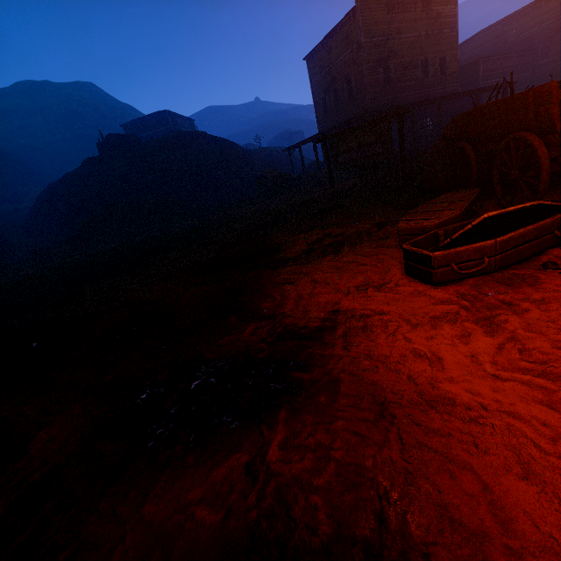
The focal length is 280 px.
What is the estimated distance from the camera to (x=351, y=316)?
2670 millimetres

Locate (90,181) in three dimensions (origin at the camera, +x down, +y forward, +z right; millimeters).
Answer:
(-9619, 27359, -18510)

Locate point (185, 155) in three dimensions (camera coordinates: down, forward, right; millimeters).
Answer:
(-12977, 29141, -9880)

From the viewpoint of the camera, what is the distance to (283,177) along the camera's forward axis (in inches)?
888

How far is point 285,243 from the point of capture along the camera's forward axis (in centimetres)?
561

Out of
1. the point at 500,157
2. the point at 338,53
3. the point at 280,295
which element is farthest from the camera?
the point at 338,53

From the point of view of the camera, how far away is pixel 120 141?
104ft

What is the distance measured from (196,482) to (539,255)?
370 cm

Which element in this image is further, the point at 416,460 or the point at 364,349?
the point at 364,349

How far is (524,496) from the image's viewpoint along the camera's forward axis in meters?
1.11

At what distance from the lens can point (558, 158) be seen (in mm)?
3867

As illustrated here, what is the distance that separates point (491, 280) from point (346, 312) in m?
1.40

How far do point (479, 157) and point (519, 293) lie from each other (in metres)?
4.48

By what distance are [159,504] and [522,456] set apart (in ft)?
5.71

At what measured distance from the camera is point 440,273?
9.08 ft

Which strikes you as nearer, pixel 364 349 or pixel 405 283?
pixel 364 349

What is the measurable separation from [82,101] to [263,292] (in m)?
92.9

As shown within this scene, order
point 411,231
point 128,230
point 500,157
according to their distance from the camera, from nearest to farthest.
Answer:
point 411,231
point 500,157
point 128,230

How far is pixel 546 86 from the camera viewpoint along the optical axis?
3.43m

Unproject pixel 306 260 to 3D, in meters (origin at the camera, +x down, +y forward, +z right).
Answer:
(-0.32, 4.61, 0.43)

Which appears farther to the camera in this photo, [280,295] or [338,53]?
[338,53]

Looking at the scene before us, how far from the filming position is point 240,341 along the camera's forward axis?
276cm

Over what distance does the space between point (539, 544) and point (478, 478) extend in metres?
0.24
